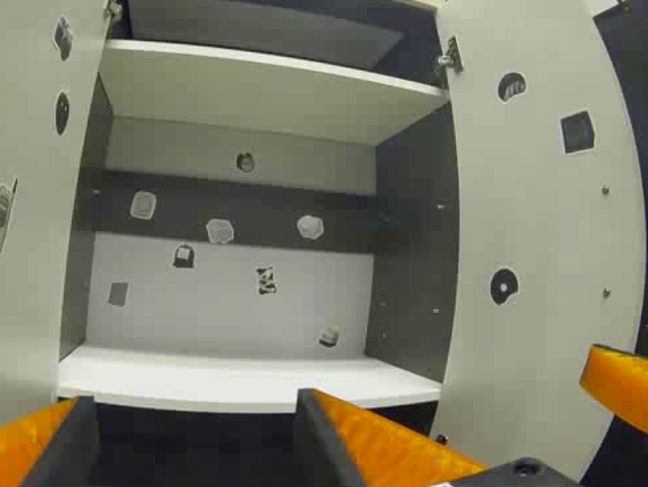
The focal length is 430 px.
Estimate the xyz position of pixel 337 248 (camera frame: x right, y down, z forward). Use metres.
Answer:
(0.025, 0.011, 0.770)

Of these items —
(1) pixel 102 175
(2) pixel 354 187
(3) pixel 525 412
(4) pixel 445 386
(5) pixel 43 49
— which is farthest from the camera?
(2) pixel 354 187

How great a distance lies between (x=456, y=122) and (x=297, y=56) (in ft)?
1.25

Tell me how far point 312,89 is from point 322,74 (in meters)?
0.04

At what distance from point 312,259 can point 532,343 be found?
1.486 feet

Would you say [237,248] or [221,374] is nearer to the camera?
[221,374]

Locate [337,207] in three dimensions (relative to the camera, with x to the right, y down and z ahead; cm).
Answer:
(2.5, -7.3, 77.1)

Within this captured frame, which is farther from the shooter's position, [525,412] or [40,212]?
[525,412]

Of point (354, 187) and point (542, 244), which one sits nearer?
point (542, 244)

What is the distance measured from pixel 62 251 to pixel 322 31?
57.6cm

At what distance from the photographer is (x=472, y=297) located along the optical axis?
0.48m

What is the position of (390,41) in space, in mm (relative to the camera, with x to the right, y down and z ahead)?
(139, -385, 661)

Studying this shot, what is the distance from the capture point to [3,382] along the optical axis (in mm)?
212

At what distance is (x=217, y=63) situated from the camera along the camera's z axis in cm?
49.2

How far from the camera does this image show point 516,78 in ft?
1.32

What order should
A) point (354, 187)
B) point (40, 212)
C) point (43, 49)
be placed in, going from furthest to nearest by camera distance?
point (354, 187) > point (40, 212) > point (43, 49)

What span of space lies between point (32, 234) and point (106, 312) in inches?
17.17

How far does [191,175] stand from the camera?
0.69 m

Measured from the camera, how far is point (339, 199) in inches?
30.41

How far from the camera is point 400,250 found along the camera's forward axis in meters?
0.68

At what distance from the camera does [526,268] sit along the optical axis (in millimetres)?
400

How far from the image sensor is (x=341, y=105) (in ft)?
2.01

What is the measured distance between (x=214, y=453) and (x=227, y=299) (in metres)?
0.30
